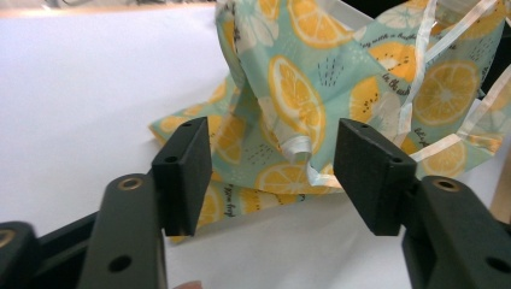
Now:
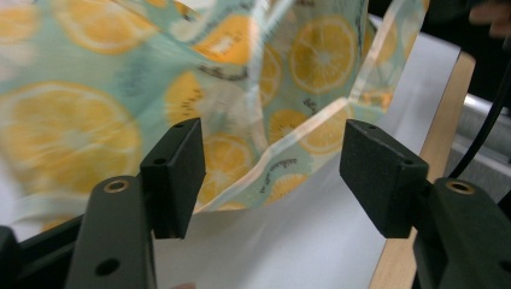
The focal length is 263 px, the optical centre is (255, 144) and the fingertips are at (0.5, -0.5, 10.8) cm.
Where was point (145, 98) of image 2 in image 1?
[334, 89]
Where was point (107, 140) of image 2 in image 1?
[304, 115]
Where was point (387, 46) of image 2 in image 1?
[502, 98]
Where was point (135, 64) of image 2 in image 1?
[333, 60]
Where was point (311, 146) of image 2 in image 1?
[429, 168]
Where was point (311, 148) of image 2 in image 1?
[429, 170]
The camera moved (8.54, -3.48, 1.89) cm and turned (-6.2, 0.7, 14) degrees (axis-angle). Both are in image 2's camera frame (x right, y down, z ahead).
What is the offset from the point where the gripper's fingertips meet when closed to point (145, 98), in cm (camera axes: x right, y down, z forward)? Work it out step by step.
Same point in image 1: (334, 89)
Lens distortion: small
With the camera's turn undone = (334, 89) rotated by (6.2, -0.7, -14) degrees = (313, 41)
Shift in x = 313 - 145 = 168 px
Pixels from centre = 313 - 255 = 58 px
Depth = (focal length × move right - pixels from centre × move ahead) / shift = (263 × 8.54 - 58 × 1.89) / 168 = (2246.02 - 109.62) / 168 = 2136.4 / 168 = 12.7 cm
Right of the camera = (x - centre x) × depth / focal length = (145 - 255) × 12.7 / 263 = -5.3 cm
Down from the camera = (y - centre y) × depth / focal length = (98 - 144) × 12.7 / 263 = -2.2 cm
From the fingertips = (right, down, depth) - fingertips = (-5.3, -2.2, 12.7) - (0.5, -0.5, 10.8) = (-5.8, -1.7, 1.9) cm
If I closed now, would that point be between the fingertips? no
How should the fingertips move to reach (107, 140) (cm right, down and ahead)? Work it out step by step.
Same point in image 1: (304, 115)
Lens distortion: small
With the camera's turn undone = (304, 115) rotated by (6.2, -0.7, -14) degrees = (290, 75)
Shift in x = 290 - 107 = 183 px
Pixels from centre = 290 - 255 = 35 px
Depth = (focal length × move right - pixels from centre × move ahead) / shift = (263 × 8.54 - 35 × 1.89) / 183 = (2246.02 - 66.15) / 183 = 2179.87 / 183 = 11.9 cm
Right of the camera = (x - centre x) × depth / focal length = (107 - 255) × 11.9 / 263 = -6.7 cm
Down from the camera = (y - centre y) × depth / focal length = (140 - 144) × 11.9 / 263 = -0.2 cm
From the fingertips = (right, down, depth) - fingertips = (-6.7, -0.2, 11.9) - (0.5, -0.5, 10.8) = (-7.2, 0.3, 1.1) cm
If I closed now, would that point be between the fingertips? no
